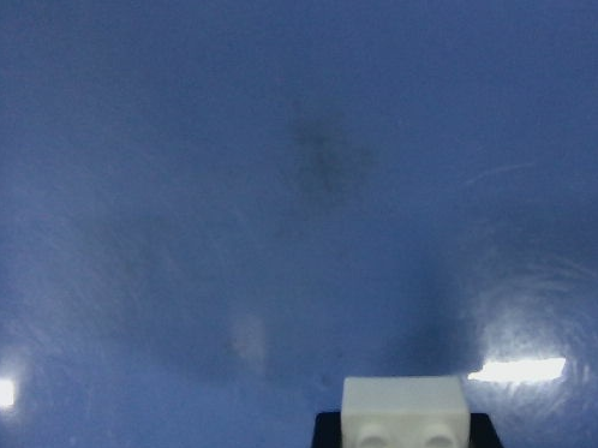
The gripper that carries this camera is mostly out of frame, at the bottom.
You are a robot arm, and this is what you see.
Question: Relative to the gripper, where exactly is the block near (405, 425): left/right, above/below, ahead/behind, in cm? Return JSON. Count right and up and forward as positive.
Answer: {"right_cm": -0.2, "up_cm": 1.1, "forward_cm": -1.4}

